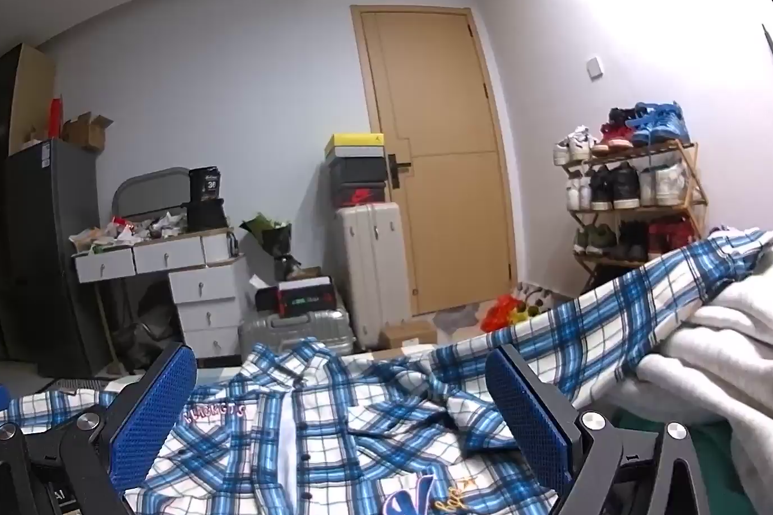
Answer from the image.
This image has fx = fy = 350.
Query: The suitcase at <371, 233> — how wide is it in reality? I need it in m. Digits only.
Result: 0.293
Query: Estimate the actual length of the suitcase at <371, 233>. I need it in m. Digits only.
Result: 0.580
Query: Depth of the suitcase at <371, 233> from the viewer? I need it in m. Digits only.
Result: 1.554
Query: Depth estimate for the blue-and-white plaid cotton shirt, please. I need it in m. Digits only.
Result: 0.310
